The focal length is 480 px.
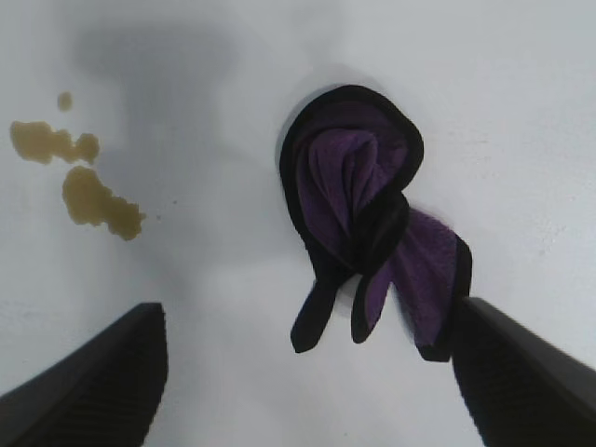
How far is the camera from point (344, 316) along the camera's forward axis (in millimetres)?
279

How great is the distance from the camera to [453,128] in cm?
26.3

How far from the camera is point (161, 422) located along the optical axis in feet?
1.003

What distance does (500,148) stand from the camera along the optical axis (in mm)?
258

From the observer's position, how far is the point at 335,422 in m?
0.282

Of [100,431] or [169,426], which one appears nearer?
[100,431]

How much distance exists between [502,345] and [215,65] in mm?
245

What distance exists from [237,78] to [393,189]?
0.117 meters

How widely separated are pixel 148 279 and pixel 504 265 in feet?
0.696

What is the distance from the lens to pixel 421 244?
0.248 meters

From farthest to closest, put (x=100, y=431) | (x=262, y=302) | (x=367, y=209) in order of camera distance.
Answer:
(x=262, y=302) > (x=367, y=209) > (x=100, y=431)

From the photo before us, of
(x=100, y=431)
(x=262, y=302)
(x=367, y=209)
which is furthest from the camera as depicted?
(x=262, y=302)

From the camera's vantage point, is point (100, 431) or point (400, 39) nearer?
point (100, 431)

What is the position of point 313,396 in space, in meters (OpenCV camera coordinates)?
(0.007, 0.108, 0.284)

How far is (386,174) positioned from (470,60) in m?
0.079

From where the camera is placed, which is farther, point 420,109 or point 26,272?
point 26,272

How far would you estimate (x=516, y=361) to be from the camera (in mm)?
91

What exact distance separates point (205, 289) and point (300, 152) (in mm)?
105

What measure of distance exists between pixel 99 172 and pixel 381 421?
9.09 inches

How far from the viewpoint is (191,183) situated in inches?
11.69

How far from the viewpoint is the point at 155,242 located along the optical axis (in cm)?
30.3

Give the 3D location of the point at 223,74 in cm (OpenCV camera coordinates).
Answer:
(-4.7, -8.4, 29.0)

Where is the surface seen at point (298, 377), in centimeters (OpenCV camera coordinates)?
(-0.2, 9.8, 28.6)
